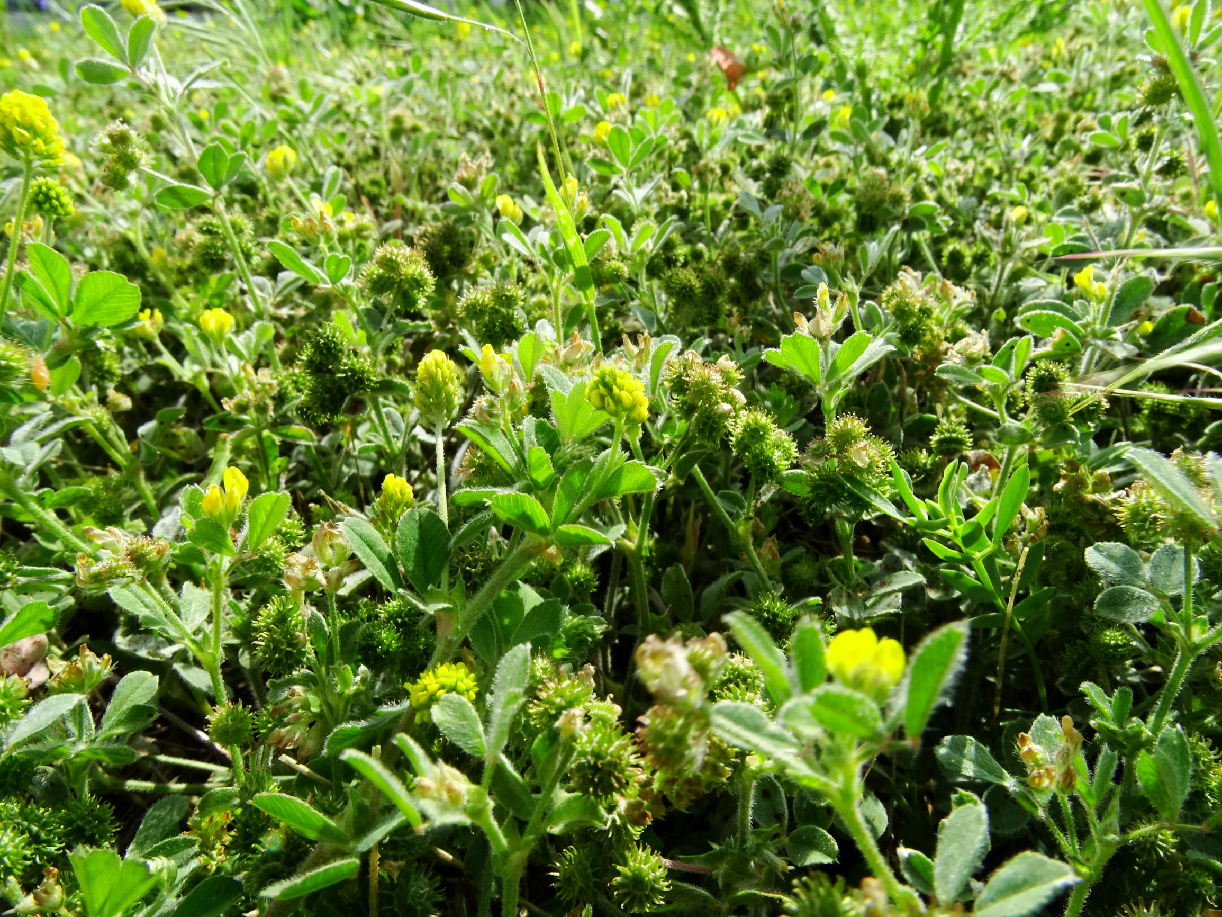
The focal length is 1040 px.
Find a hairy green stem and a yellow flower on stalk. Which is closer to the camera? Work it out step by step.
Hairy green stem: pixel (731, 528), depth: about 12.0 cm
Yellow flower on stalk: pixel (865, 662), depth: about 7.2 cm
Compare the depths: 7.2 < 12.0
Answer: yellow flower on stalk
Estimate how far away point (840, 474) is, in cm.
11.3
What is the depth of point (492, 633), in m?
0.104
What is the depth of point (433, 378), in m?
0.111
